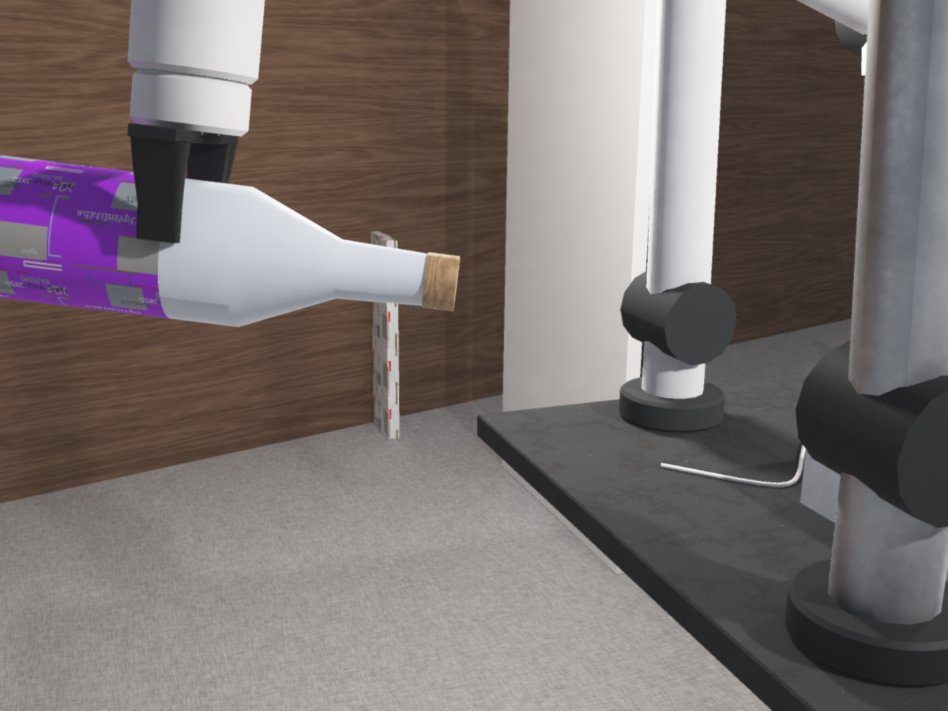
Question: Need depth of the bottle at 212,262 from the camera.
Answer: Roughly 535 millimeters

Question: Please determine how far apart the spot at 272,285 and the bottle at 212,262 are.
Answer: Roughly 33 millimeters

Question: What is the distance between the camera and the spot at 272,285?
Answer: Roughly 547 millimeters

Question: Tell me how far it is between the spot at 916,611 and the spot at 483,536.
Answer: Roughly 2354 millimeters

